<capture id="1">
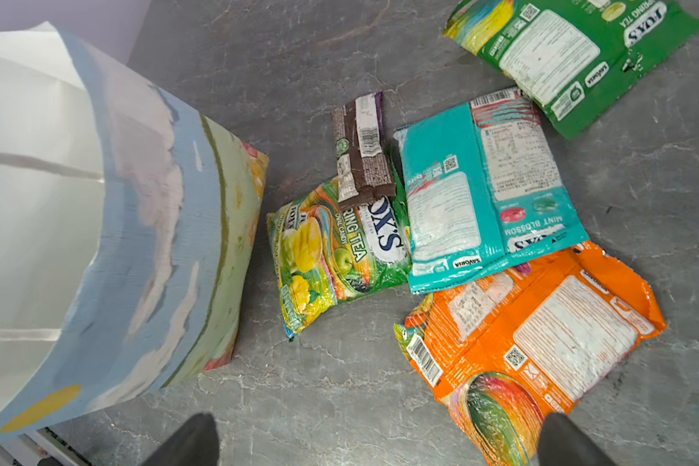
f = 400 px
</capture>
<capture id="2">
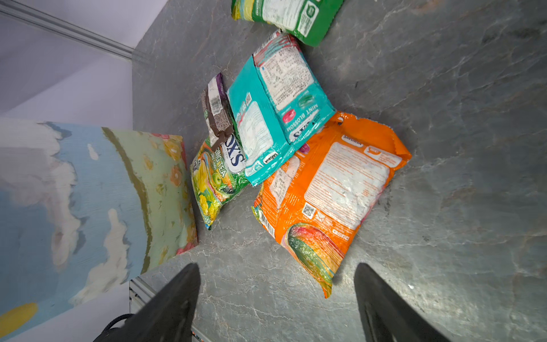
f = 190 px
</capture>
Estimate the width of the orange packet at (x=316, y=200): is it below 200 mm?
yes
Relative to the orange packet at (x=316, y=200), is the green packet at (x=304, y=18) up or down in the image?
up
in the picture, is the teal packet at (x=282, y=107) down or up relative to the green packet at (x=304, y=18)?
down
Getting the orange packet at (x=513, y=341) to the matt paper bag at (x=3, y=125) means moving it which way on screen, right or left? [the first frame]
left
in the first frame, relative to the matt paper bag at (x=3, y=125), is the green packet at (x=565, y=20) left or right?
right
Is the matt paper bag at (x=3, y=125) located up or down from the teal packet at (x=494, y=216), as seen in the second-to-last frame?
up
